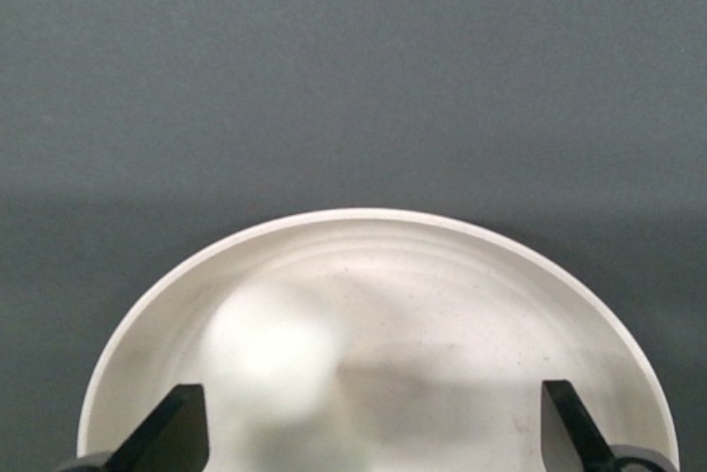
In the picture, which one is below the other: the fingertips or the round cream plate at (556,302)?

The fingertips.

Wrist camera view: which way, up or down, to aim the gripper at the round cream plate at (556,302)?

Up.

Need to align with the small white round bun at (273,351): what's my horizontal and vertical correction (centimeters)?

3.9 cm to the left and 0.6 cm up.

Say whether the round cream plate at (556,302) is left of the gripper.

No.

